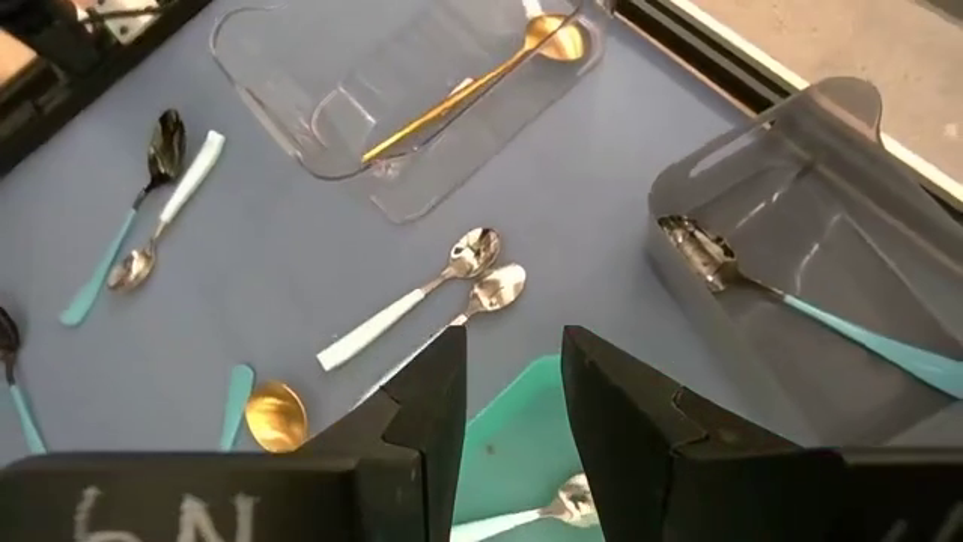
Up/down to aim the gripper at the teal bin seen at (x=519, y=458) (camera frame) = down
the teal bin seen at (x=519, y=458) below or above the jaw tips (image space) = below
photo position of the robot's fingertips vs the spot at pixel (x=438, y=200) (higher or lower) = lower
